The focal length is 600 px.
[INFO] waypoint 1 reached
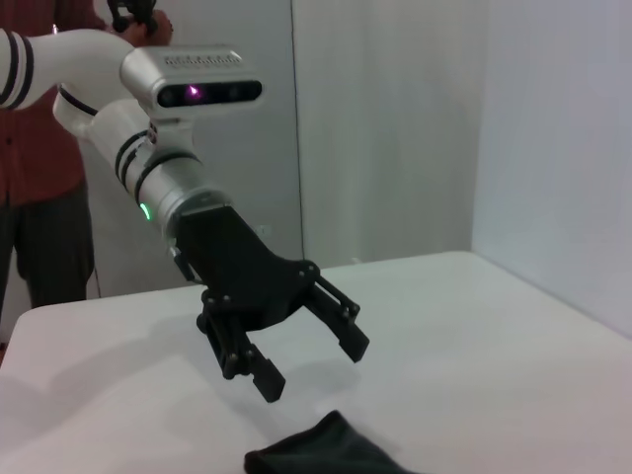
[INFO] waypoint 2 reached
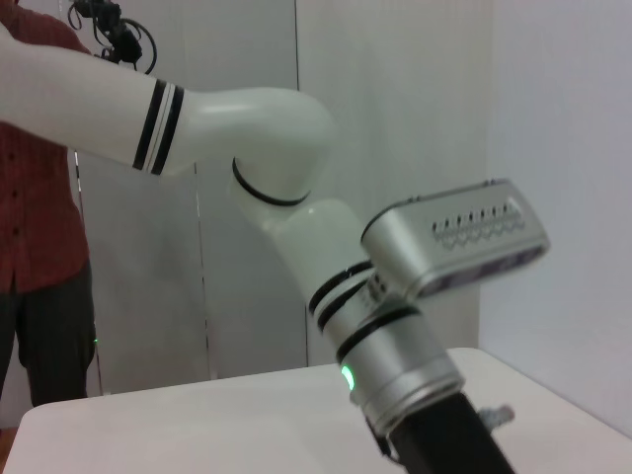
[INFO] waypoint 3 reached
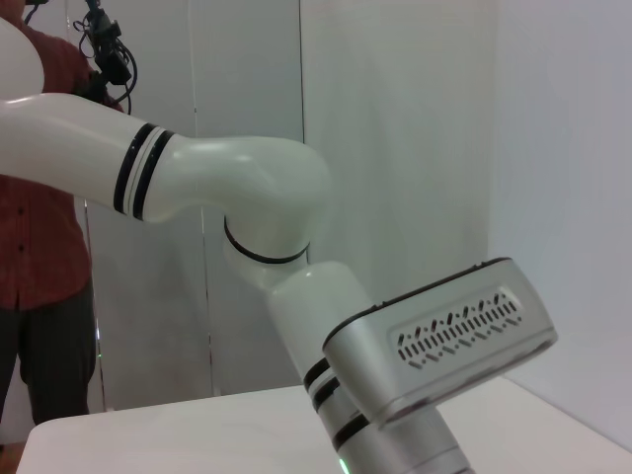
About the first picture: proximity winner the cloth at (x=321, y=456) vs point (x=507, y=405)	The cloth at (x=321, y=456)
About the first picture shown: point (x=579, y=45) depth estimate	612 millimeters
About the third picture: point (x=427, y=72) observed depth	1204 millimeters
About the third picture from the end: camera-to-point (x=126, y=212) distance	1771 millimeters
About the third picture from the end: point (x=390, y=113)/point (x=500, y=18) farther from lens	Point (x=390, y=113)
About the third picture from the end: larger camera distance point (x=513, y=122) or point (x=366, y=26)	Point (x=366, y=26)
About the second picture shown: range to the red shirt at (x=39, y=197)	1269 millimeters
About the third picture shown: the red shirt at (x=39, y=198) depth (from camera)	1277 millimeters
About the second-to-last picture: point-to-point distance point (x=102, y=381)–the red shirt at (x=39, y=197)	744 millimeters
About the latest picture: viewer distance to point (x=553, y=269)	696 millimeters
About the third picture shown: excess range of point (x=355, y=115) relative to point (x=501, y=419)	850 millimeters
